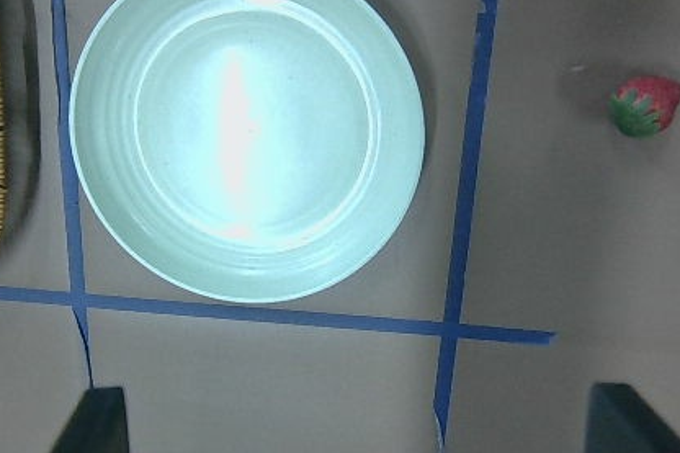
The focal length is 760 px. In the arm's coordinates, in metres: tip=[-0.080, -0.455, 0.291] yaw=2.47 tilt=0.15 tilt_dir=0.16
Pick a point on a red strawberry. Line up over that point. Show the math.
Red strawberry: at (644, 103)
Going straight down, the gripper lands at: (381, 130)
Offset right in the picture: about 0.133 m
Offset up in the picture: about 0.018 m
Picture right, in the arm's axes = (cos(yaw), sin(yaw)) = (cos(2.47), sin(2.47)) = (-0.783, 0.622)
Picture up, in the arm's axes = (-sin(yaw), cos(yaw)) = (-0.622, -0.783)
Move = offset right * picture right + offset up * picture up = 0.133 * (-0.783, 0.622) + 0.018 * (-0.622, -0.783) = (-0.115, 0.069) m
New position = tip + move = (-0.080, -0.455) + (-0.115, 0.069) = (-0.195, -0.386) m
Length of the move = sqrt((-0.115)^2 + 0.069^2) = 0.134 m
Lined up to begin with (within 0.02 m)? 0.134 >= 0.02, so no
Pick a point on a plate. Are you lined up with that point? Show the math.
Plate: at (249, 133)
Going straight down, the gripper lands at: (381, 130)
Offset right in the picture: about -0.076 m
Offset up in the picture: about -0.003 m
Picture right, in the arm's axes = (cos(yaw), sin(yaw)) = (cos(2.47), sin(2.47)) = (-0.783, 0.622)
Picture up, in the arm's axes = (-sin(yaw), cos(yaw)) = (-0.622, -0.783)
Move = offset right * picture right + offset up * picture up = -0.076 * (-0.783, 0.622) + (-0.003) * (-0.622, -0.783) = (0.061, -0.045) m
New position = tip + move = (-0.080, -0.455) + (0.061, -0.045) = (-0.019, -0.500) m
Length of the move = sqrt(0.061^2 + (-0.045)^2) = 0.076 m
Lined up (within 0.02 m)? 0.076 >= 0.02, so no
